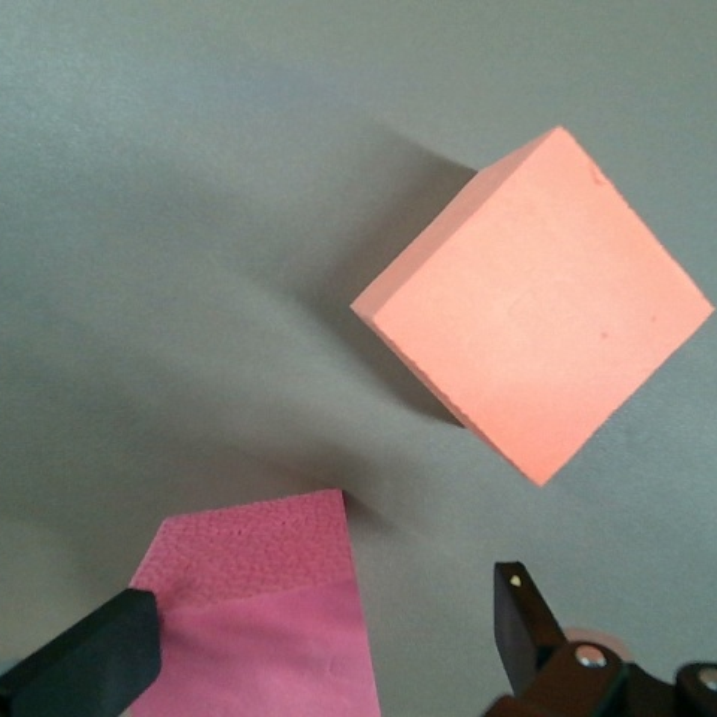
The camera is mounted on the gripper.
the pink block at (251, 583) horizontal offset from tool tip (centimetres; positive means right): -2
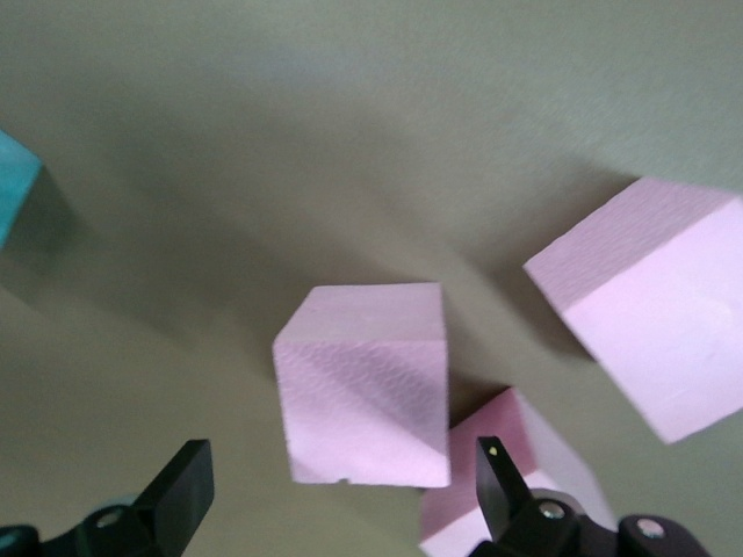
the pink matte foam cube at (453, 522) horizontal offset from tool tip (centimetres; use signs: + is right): 4
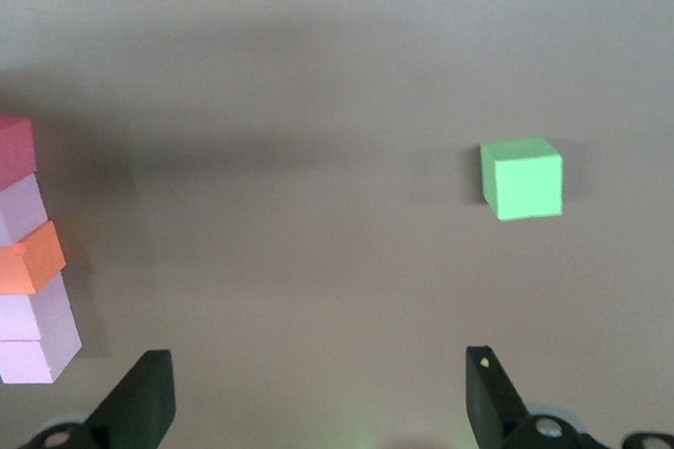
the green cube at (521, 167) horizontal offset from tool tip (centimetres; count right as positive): 17
